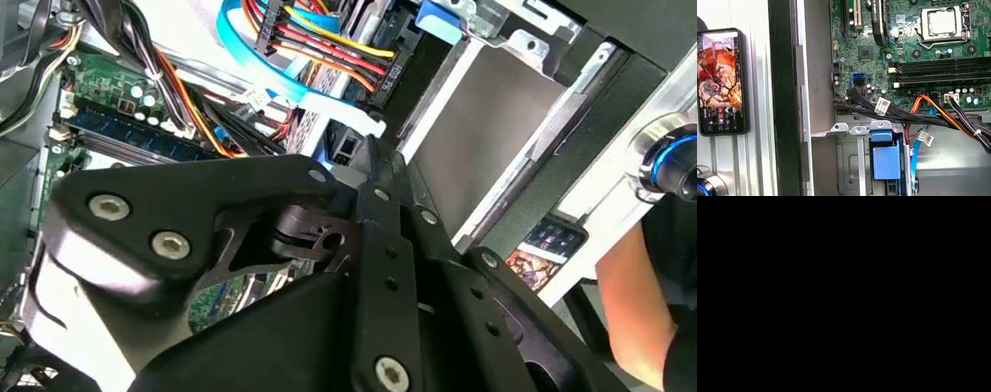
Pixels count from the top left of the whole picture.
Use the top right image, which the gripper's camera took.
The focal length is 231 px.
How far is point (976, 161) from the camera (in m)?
0.332
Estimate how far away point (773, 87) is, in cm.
17.8
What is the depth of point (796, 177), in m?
0.176
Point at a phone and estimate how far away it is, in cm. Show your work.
Position in the image: (720, 81)
Edge pixels: (716, 29), (725, 135)
Size in pixels = √((725 - 716)² + (135 - 29)²) = 106 px
Actual size ≈ 16.7 cm
Distance = focal length · actual size / size in pixels = 231 · 16.7 / 106 = 36.4 cm
